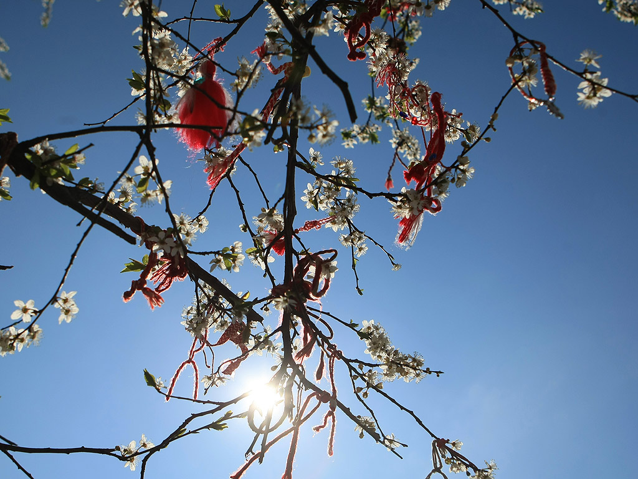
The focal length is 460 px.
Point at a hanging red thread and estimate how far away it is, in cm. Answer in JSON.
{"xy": [204, 108], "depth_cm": 41.8}
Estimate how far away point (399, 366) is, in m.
0.47
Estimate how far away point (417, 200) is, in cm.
39.3
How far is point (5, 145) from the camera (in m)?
0.28
